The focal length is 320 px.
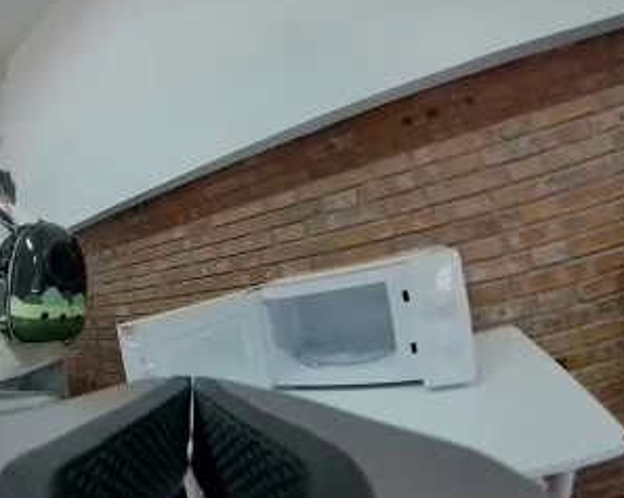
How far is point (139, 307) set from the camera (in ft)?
4.40

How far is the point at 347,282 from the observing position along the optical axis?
704mm

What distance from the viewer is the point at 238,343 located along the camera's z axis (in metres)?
0.67

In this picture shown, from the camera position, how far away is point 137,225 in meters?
1.32

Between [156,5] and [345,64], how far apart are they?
927 mm

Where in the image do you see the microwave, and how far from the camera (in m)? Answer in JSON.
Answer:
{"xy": [351, 316], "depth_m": 0.942}

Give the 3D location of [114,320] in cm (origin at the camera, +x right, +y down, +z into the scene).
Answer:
(-97.8, 39.7, 140.7)

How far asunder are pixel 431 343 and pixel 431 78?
0.66 m

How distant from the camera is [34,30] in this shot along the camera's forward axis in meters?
1.43

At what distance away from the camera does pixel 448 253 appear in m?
0.62

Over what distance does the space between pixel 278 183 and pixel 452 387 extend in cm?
78.3

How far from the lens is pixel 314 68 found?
0.89 meters

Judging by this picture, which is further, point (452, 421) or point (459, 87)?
point (459, 87)

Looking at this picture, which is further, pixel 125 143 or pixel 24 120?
pixel 24 120

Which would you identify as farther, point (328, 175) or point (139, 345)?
point (328, 175)

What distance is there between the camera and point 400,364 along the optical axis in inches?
27.02

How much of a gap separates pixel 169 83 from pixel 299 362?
1079 millimetres

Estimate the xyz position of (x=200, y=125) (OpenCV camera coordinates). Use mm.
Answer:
(-366, -436, 1013)
